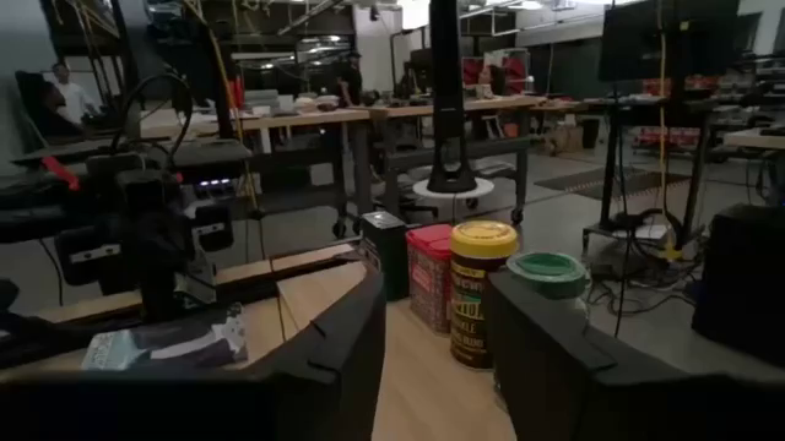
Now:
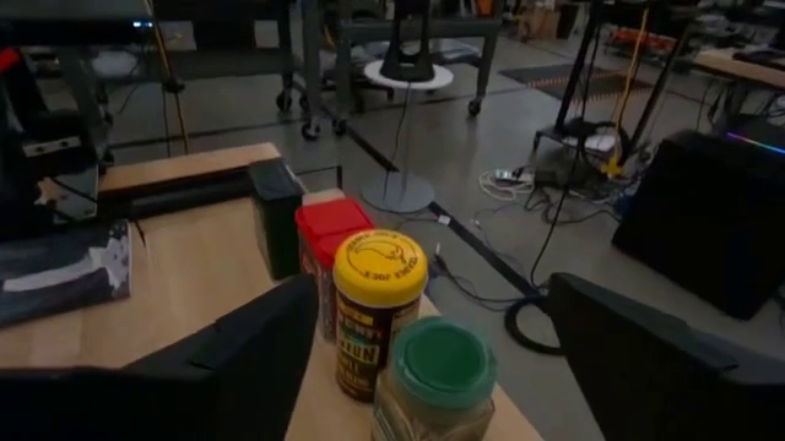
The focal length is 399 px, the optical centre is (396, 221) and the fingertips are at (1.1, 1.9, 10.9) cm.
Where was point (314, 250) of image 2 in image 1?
[425, 252]
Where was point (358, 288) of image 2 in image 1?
[471, 245]
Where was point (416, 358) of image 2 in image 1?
[523, 266]
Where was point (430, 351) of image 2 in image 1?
[535, 261]
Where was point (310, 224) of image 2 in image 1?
[420, 237]
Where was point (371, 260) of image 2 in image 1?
[477, 231]
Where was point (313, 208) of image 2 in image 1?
[420, 229]
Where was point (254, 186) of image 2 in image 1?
[371, 225]
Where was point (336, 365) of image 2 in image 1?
[452, 340]
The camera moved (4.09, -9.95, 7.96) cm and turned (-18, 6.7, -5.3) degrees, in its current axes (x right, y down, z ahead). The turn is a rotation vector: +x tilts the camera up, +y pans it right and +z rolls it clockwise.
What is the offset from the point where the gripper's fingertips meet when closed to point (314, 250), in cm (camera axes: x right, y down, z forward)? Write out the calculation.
In image 1: (425, 252)
Lens distortion: small
Without the rotation = (425, 252) rotated by (18, -6.7, 5.3) degrees = (381, 125)
Disparity in y = 125 - 250 = -125 px
Pixels from centre = 125 - 221 = -96 px
Depth = (focal length × move down - pixels from centre × move ahead) / disparity = (399 × (-9.95) - (-96) × 7.96) / (-125) = (-3970.05 - (-764.16)) / (-125) = -3205.89 / (-125) = 25.6 cm
Right of the camera = (x - centre x) × depth / focal length = (314 - 396) × 25.6 / 399 = -5.3 cm
Down from the camera = (y - centre y) × depth / focal length = (250 - 221) × 25.6 / 399 = 1.9 cm
From the fingertips = (right, down, depth) - fingertips = (-5.3, 1.9, 25.6) - (1.1, 1.9, 10.9) = (-6.4, 0.0, 14.7) cm
If I closed now, would that point be between the fingertips? no
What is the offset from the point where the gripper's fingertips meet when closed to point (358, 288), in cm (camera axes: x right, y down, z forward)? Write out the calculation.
In image 1: (471, 245)
Lens distortion: small
Without the rotation = (471, 245) rotated by (18, -6.7, 5.3) degrees = (428, 123)
Disparity in y = 123 - 288 = -165 px
Pixels from centre = 123 - 221 = -98 px
Depth = (focal length × move down - pixels from centre × move ahead) / disparity = (399 × (-9.95) - (-98) × 7.96) / (-165) = (-3970.05 - (-780.08)) / (-165) = -3189.97 / (-165) = 19.3 cm
Right of the camera = (x - centre x) × depth / focal length = (358 - 396) × 19.3 / 399 = -1.8 cm
Down from the camera = (y - centre y) × depth / focal length = (288 - 221) × 19.3 / 399 = 3.2 cm
From the fingertips = (right, down, depth) - fingertips = (-1.8, 3.2, 19.3) - (1.1, 1.9, 10.9) = (-2.9, 1.3, 8.4) cm
If I closed now, would that point be between the fingertips? no
